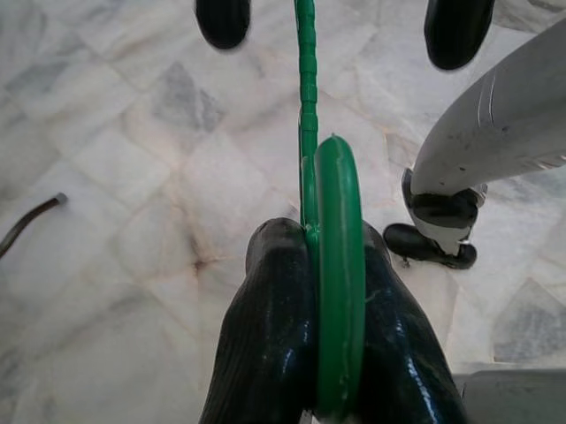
[request] How far does the point at (50, 90) lie from the point of view of this shot?
[reply] 1021 mm.
[request] Identify the one closer to the camera: the point at (424, 194) or the point at (416, 83).
[reply] The point at (424, 194).
[request] How far into the scene is the point at (476, 208), counting from the camera?
[reply] 431 mm.
[request] depth from camera for the point at (188, 162)
[reply] 903 mm.
[request] how far between the point at (202, 98) and the point at (188, 162)
[reply] 185 mm.
